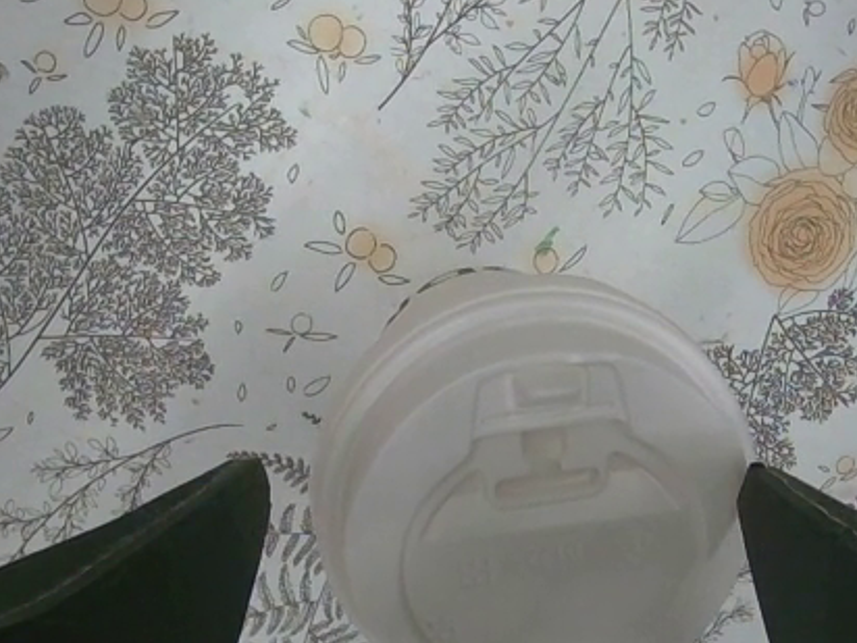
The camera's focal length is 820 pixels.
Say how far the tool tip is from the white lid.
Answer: 1 centimetre
